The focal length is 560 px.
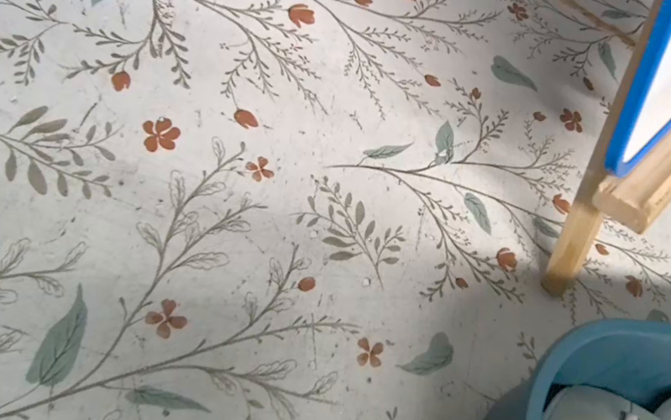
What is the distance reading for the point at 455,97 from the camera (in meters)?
0.317

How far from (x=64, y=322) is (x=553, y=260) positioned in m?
0.211

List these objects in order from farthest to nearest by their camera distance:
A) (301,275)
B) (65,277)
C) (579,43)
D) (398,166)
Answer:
(579,43)
(398,166)
(301,275)
(65,277)

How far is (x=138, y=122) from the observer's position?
25.9 centimetres

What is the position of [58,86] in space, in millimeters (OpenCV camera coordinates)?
(-119, -50, 256)

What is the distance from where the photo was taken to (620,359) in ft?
0.707

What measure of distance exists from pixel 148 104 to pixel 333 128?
87 millimetres

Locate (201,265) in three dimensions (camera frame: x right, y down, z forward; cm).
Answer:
(-5.4, 2.2, 23.8)

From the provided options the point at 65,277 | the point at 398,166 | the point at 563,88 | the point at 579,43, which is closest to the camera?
the point at 65,277

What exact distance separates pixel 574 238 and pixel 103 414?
0.669ft

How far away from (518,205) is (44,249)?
0.221 meters

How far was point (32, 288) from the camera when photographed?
21.9 centimetres

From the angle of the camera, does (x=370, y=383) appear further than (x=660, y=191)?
Yes

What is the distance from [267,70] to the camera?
291 mm

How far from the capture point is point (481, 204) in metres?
0.289

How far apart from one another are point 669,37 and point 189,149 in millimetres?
193

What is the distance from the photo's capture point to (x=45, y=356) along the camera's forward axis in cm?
21.0

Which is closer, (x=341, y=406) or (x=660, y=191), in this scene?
(x=660, y=191)

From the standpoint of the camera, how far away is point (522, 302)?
270mm

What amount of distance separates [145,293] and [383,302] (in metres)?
0.099

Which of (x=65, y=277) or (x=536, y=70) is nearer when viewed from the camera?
(x=65, y=277)

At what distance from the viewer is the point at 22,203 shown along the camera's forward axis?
0.758ft

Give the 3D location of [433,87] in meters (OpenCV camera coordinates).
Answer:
(0.057, -0.064, 0.316)
